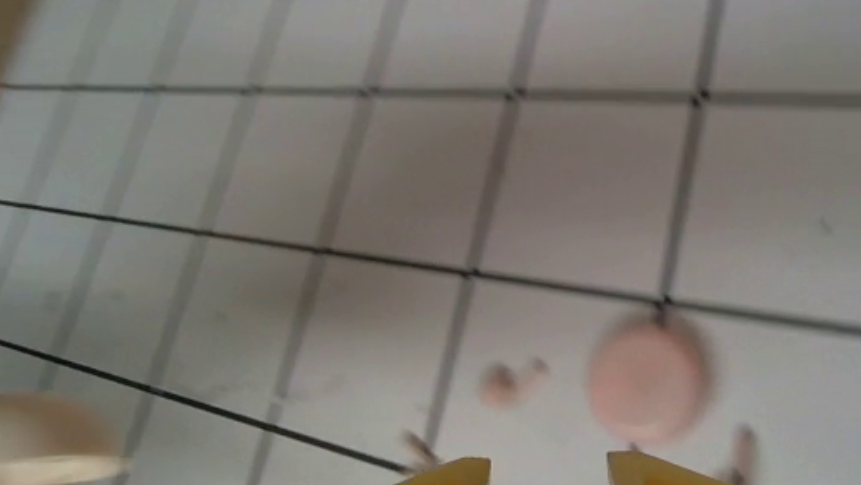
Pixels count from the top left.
The pink disc would fall on which page of a book spread, left or right, if the image is printed as-is?
Answer:
right
After a quarter turn to the left, which edge would the pink disc be closer to, the top or bottom?
Answer:
top
